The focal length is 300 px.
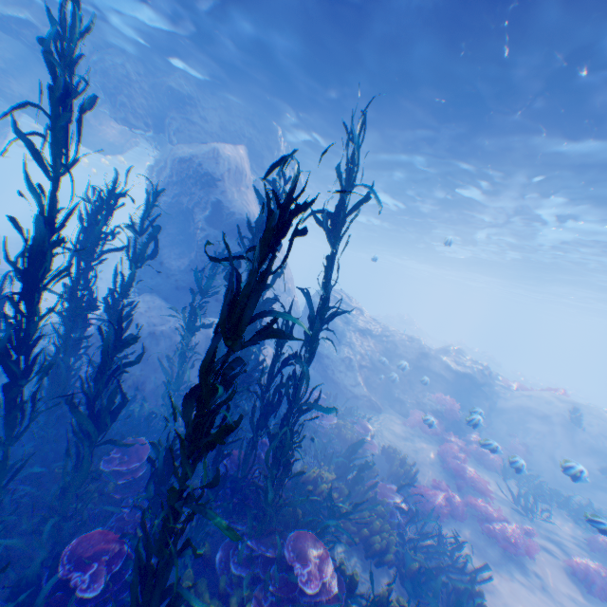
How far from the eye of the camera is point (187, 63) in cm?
1209

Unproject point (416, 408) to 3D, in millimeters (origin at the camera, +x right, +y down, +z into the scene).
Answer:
(5289, 4891, 14164)

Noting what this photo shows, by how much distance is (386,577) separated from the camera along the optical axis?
666 cm

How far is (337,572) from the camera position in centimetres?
547

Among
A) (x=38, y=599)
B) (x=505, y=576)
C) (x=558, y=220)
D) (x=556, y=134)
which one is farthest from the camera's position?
(x=558, y=220)

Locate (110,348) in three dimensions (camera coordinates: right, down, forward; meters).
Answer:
(-3.19, 0.75, 5.02)

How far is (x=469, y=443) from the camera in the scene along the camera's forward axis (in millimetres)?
14102

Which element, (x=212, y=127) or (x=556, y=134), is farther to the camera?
(x=212, y=127)

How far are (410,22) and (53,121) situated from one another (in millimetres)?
8391

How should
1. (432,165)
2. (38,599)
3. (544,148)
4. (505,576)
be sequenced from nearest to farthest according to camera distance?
(38,599)
(505,576)
(544,148)
(432,165)

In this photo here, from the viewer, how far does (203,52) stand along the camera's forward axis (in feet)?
36.6

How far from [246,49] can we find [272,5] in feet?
7.93

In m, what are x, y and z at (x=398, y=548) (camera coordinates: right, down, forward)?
(2.24, 5.77, 7.14)

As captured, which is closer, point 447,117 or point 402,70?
point 402,70

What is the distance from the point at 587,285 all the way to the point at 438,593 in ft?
119

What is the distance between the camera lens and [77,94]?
14.0 feet

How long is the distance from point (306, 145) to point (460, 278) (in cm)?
4585

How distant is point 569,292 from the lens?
3744 centimetres

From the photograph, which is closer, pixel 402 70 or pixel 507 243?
pixel 402 70

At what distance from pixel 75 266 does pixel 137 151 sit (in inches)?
475

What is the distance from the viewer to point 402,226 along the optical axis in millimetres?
28266

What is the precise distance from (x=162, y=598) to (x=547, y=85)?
1324 centimetres

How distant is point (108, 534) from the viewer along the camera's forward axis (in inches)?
193
